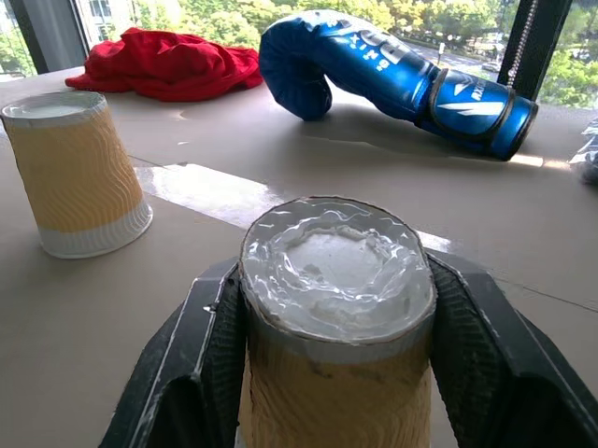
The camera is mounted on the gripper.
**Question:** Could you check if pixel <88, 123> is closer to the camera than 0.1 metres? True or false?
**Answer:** False.

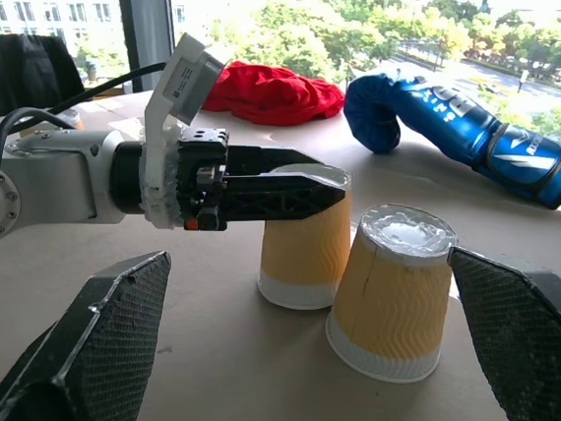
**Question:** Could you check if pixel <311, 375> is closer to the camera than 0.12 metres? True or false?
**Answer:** False.

